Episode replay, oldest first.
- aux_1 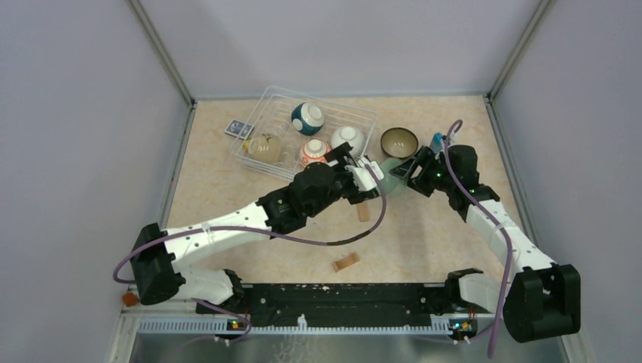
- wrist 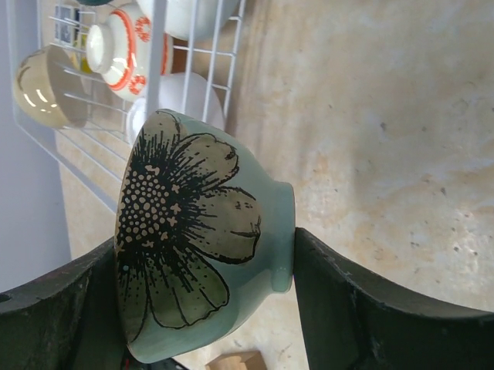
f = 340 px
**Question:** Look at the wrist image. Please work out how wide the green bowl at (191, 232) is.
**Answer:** 67 millimeters.

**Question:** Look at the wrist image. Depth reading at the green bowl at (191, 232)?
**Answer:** 111 millimeters.

